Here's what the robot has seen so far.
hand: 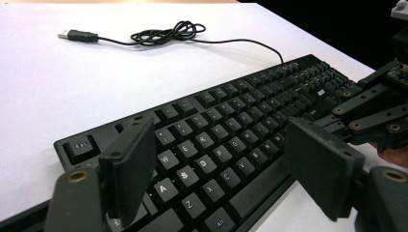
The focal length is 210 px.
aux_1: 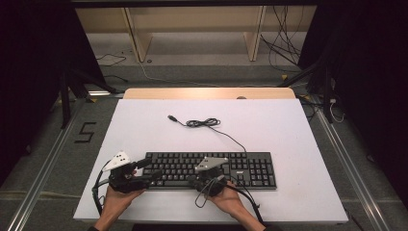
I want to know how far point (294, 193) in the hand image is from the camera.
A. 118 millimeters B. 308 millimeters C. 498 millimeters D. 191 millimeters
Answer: D
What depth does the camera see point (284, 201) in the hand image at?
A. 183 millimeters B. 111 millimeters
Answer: A
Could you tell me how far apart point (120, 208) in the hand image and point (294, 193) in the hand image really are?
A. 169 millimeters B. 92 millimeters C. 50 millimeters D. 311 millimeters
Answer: A
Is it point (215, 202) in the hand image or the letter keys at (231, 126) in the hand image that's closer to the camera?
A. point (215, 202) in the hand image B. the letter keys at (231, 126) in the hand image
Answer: A
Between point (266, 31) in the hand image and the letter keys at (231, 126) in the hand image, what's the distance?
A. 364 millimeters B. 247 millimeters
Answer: A
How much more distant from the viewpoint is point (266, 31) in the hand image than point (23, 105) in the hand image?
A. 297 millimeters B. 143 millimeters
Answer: A
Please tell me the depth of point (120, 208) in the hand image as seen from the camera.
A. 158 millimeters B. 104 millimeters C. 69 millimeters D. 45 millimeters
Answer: C
